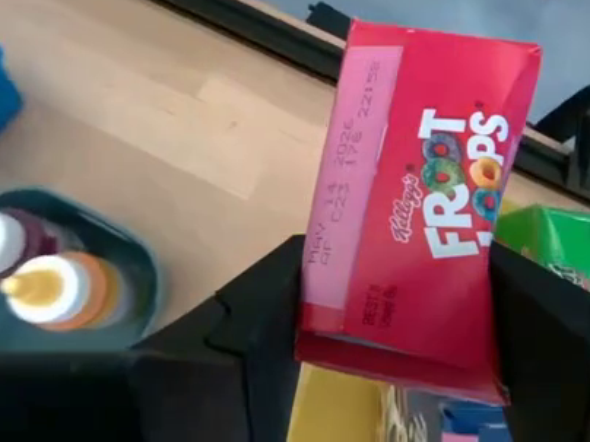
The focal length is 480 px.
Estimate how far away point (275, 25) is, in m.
0.328
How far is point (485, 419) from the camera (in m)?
0.179
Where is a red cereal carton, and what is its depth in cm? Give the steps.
Position in the image: (430, 113)
Edge pixels: (394, 381), (437, 32)
Span in the image = √((437 − 394)² + (381 − 32)²) = 352 px
Actual span ≈ 6.9 cm
Depth = focal length × actual span / span in the image = 480 × 6.9 / 352 = 9.4 cm
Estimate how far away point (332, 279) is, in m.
0.085
